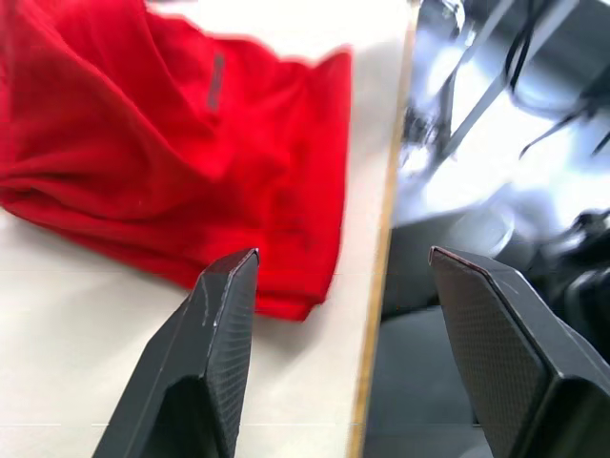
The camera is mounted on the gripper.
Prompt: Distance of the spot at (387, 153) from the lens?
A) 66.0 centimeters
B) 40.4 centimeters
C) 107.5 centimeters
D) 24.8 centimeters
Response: D

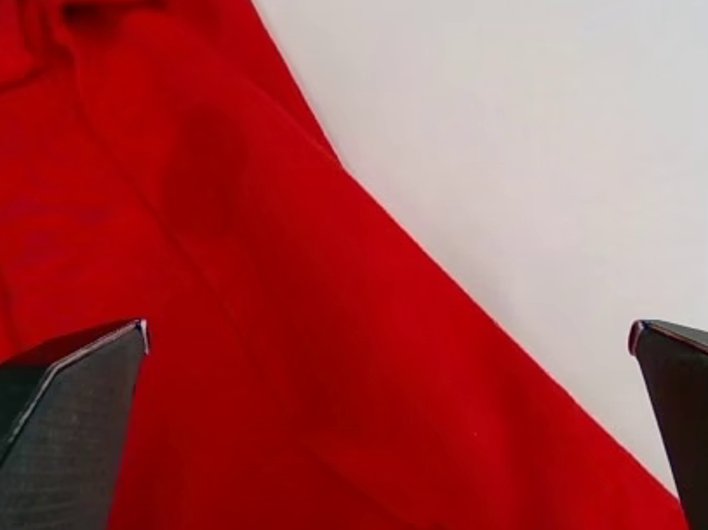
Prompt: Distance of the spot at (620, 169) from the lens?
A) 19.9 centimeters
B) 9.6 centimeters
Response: A

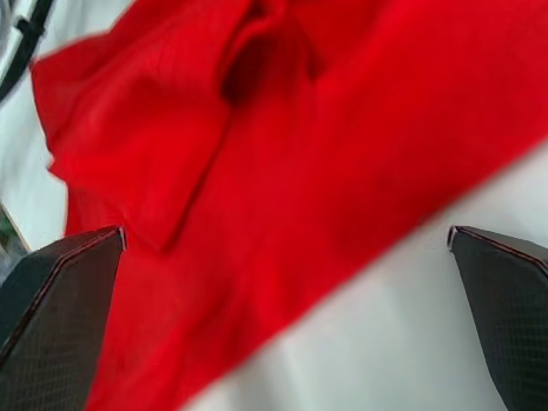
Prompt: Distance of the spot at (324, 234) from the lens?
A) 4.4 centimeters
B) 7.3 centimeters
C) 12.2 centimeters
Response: C

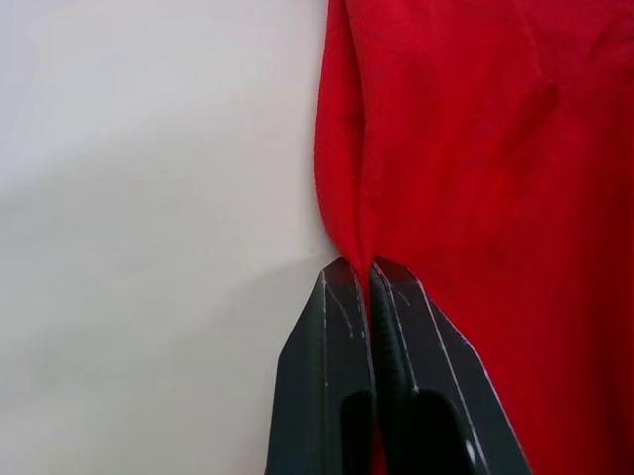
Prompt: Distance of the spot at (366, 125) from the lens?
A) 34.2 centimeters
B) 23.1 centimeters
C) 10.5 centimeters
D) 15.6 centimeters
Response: C

